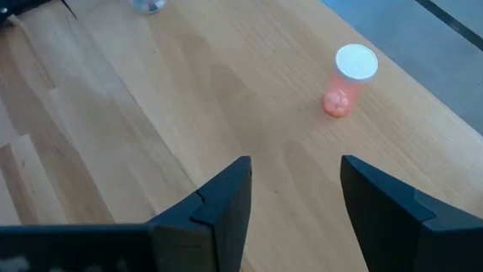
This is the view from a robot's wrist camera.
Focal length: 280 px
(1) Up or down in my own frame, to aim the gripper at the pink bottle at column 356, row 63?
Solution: up
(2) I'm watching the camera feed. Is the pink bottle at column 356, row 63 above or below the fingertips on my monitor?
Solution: above
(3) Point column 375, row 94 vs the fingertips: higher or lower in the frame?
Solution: higher
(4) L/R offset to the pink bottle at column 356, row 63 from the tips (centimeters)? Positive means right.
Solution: 4.0
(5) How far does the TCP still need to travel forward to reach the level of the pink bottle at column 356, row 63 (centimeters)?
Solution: 7.5
